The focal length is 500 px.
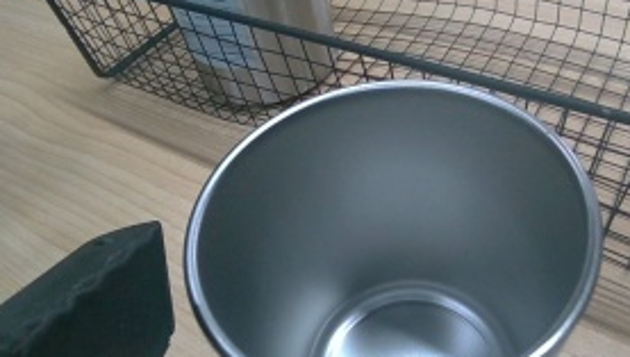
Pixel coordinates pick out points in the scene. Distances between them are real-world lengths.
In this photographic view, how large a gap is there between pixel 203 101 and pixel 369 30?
4.69 inches

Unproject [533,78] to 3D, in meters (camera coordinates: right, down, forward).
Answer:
(0.126, -0.058, 0.276)

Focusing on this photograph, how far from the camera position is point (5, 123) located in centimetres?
35.1

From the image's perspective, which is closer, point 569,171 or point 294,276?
point 569,171

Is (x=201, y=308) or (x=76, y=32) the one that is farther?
(x=76, y=32)

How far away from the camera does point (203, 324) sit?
0.269 feet

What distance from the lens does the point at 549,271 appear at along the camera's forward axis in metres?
0.11

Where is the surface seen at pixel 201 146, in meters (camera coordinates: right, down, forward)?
(-0.064, -0.018, 0.293)

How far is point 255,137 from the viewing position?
0.412 ft

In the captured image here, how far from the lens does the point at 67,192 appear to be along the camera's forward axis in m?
0.29

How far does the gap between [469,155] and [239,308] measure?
0.234 feet

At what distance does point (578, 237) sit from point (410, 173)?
0.06 m

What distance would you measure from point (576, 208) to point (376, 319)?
0.263 feet

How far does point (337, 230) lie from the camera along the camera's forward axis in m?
0.15

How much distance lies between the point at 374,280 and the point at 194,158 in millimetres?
160

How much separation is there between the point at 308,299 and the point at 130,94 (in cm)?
24.6

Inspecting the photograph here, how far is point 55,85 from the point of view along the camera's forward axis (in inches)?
14.64

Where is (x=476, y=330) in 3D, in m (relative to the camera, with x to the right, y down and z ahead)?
(0.051, 0.048, 0.149)

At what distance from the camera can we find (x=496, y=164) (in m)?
0.12

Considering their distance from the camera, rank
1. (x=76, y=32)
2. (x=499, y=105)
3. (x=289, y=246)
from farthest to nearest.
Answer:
(x=76, y=32)
(x=289, y=246)
(x=499, y=105)

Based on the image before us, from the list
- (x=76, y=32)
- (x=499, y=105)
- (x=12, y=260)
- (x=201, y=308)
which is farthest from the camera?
(x=76, y=32)

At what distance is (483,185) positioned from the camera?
0.433 feet
